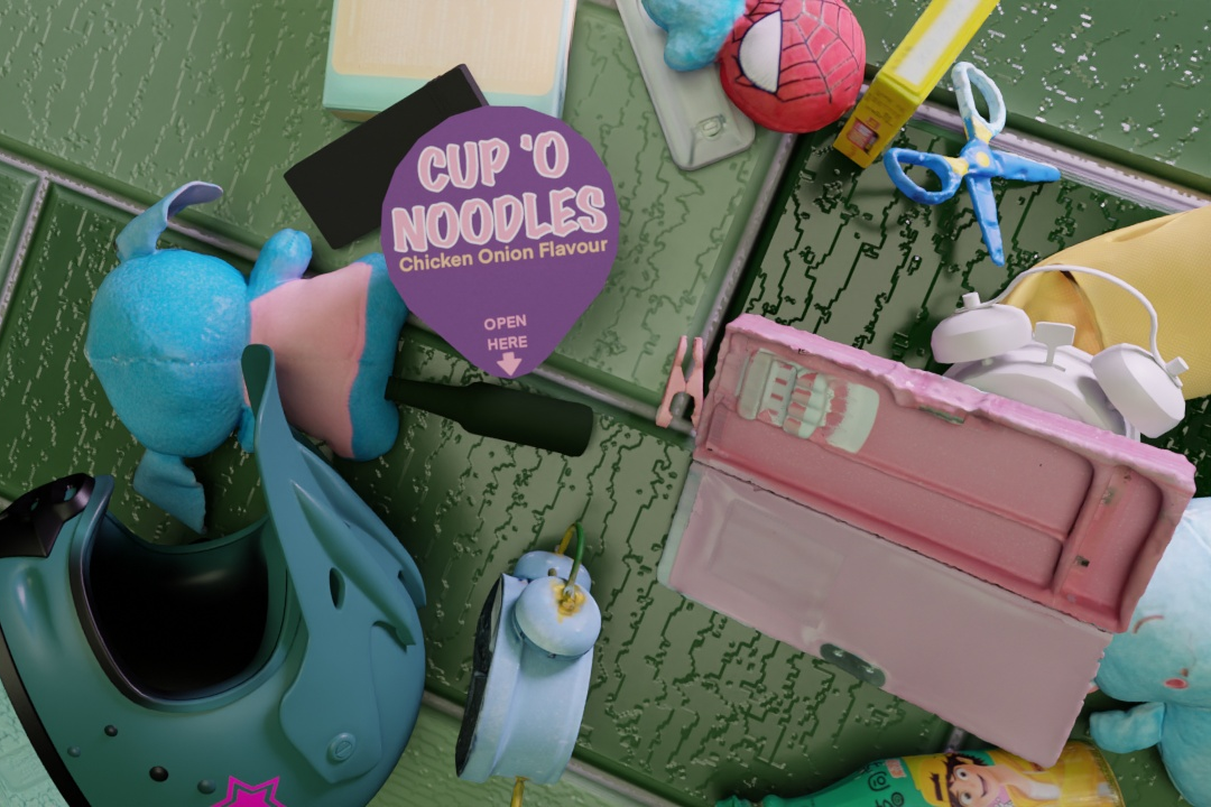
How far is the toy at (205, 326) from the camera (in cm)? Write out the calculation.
Edge pixels: (200, 182), (200, 533)
Real span parallel to the image plane ~ 21.4 cm
Span in pixels = 533 - 182 = 351 px
Focal length ~ 1030 px
Depth = focal length * real span / span in pixels = 1030 * 21.4 / 351 = 62.8 cm
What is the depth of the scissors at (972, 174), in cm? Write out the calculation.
Edge pixels: (883, 157), (1003, 249)
Real span parallel to the image plane ~ 8.3 cm
Span in pixels = sqrt((1003 - 883)**2 + (249 - 157)**2) = 151 px
Depth = focal length * real span / span in pixels = 1030 * 8.3 / 151 = 56.6 cm
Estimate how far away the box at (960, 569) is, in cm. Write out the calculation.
Edge pixels: (658, 407), (1133, 614)
Real span parallel to the image plane ~ 27.8 cm
Span in pixels = sqrt((1133 - 658)**2 + (614 - 407)**2) = 518 px
Depth = focal length * real span / span in pixels = 1030 * 27.8 / 518 = 55.3 cm
